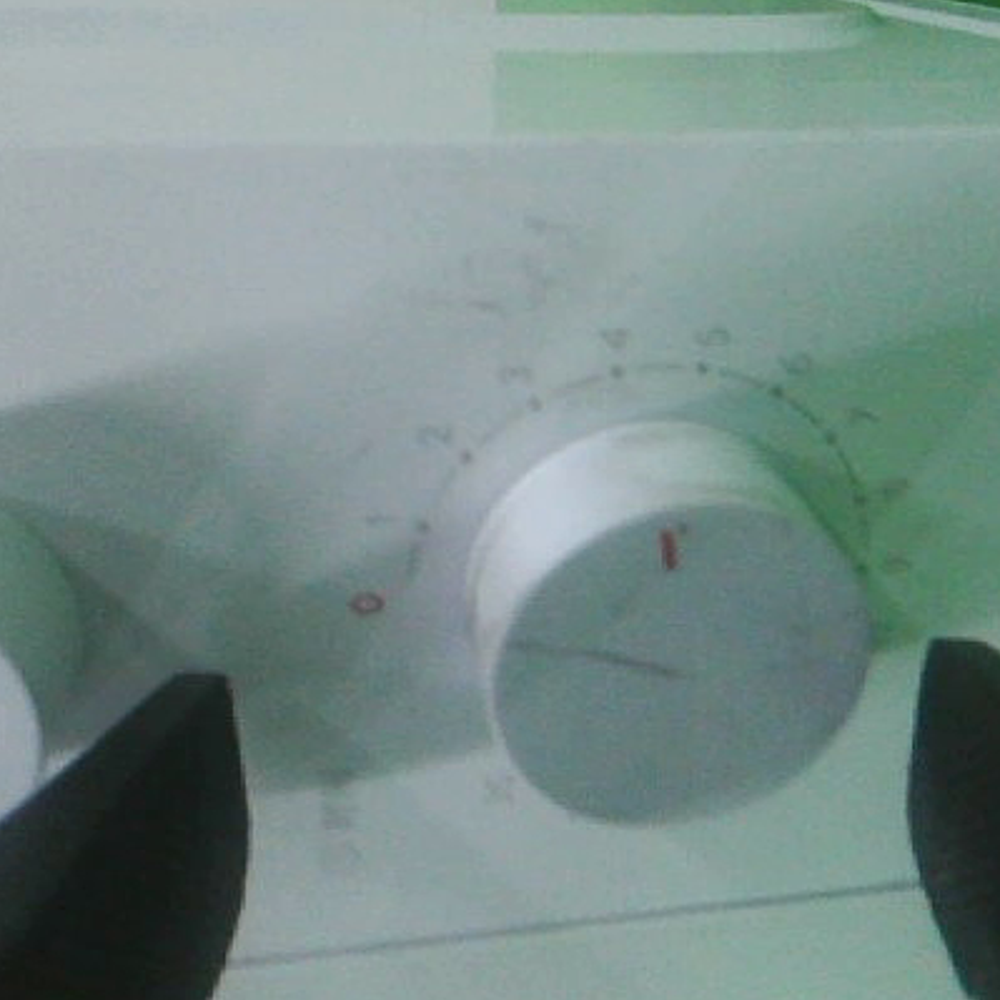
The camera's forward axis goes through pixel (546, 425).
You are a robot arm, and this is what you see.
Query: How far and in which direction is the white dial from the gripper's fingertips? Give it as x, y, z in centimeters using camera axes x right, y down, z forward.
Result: (1.1, -1.4, -1.0)
